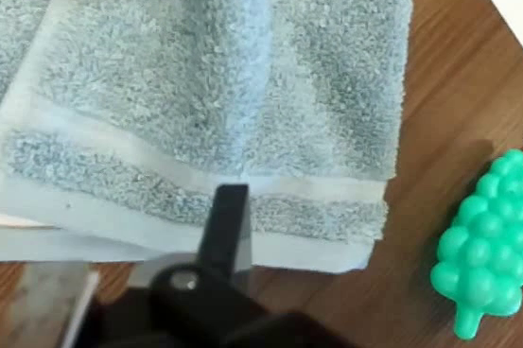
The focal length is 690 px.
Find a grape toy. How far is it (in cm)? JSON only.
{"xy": [489, 234], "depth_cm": 28.3}
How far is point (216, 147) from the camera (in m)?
0.258
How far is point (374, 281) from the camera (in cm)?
31.2
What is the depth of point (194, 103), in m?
0.255
